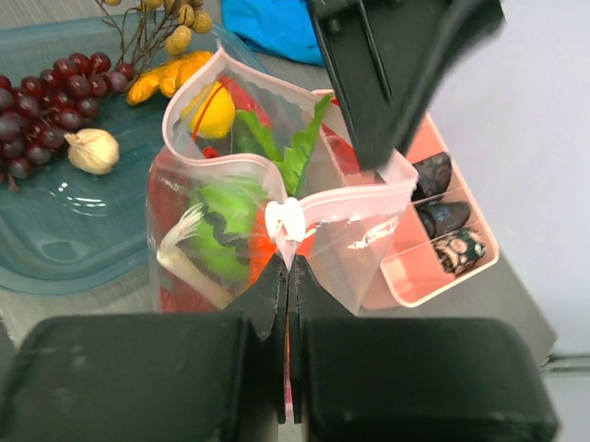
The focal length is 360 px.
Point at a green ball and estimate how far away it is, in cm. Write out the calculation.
Position in the image: (232, 202)
Edges: (212, 271), (233, 178)
Apparent size = √((233 - 212)² + (271 - 178)²) = 95 px
Real size ≈ 5.0 cm
Distance = focal length × real size / apparent size = 360 × 5.0 / 95 = 18.9 cm
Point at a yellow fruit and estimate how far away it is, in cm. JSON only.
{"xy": [204, 22], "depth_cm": 41.7}
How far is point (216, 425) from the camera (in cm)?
3.2
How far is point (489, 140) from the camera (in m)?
0.631
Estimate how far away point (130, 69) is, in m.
0.404
